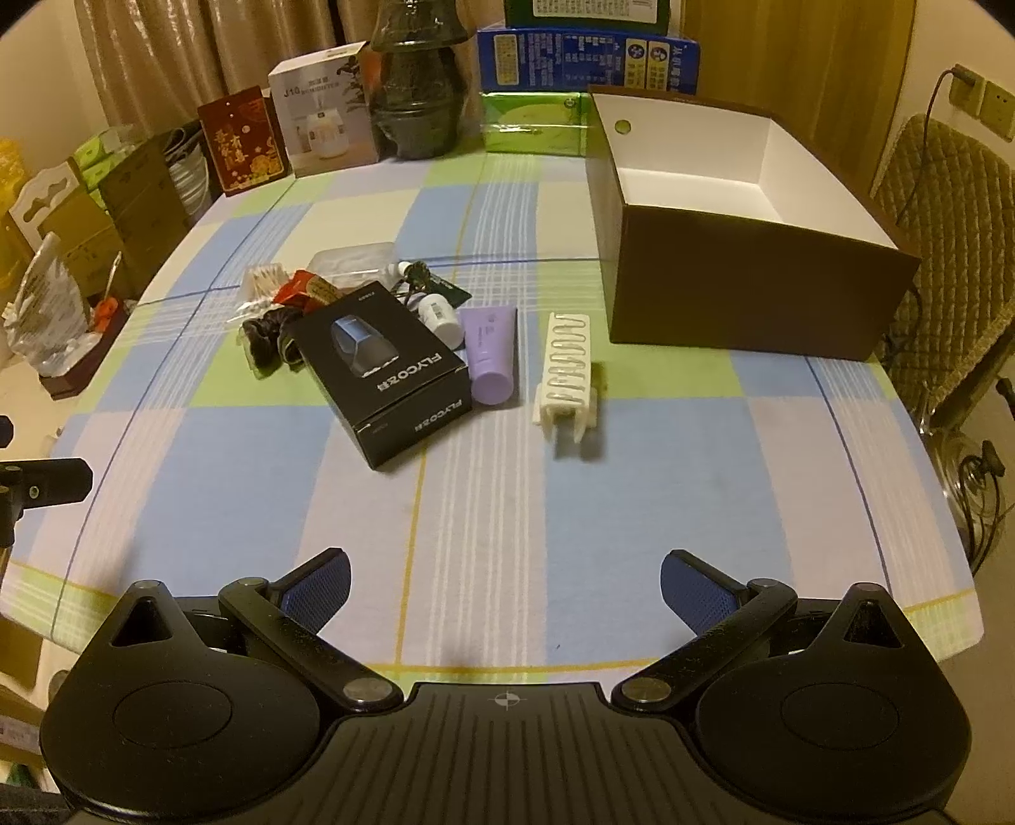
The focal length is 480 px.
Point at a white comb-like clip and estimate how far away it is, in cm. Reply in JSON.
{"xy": [565, 391], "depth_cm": 26.2}
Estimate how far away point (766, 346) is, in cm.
33.1
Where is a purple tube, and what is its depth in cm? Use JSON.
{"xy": [488, 327], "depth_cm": 33.6}
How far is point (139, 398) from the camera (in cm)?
34.9
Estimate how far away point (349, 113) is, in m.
0.514
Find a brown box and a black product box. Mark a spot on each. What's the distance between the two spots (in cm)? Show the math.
Brown box: pixel (734, 242), depth ≈ 26.0 cm
Black product box: pixel (396, 385), depth ≈ 27.2 cm
Offset across the image ≈ 23.0 cm
Depth offset = 27.2 − 26.0 = 1.2 cm
Distance = √(offset across the image² + depth offset²) = √(23.0² + 1.2²) = 23.0 cm
